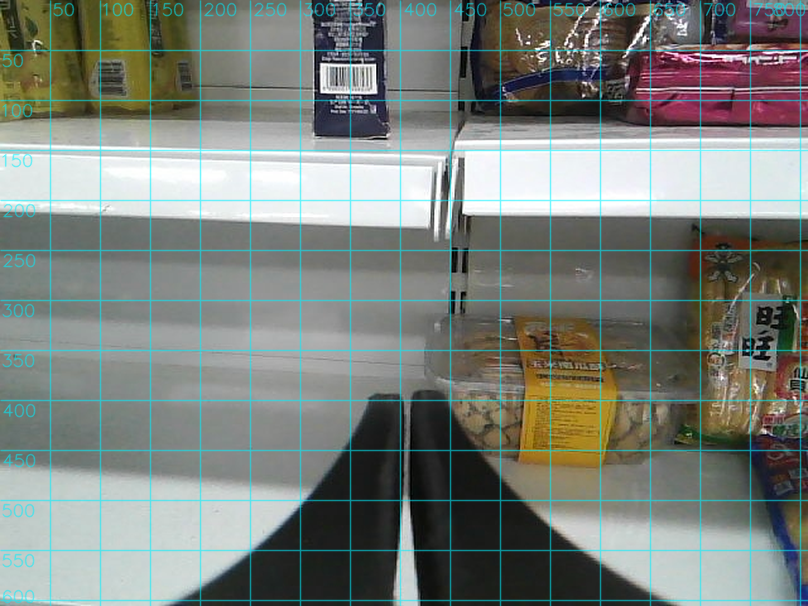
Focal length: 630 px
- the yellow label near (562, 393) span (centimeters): 14.3
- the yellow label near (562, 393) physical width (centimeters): 7.4
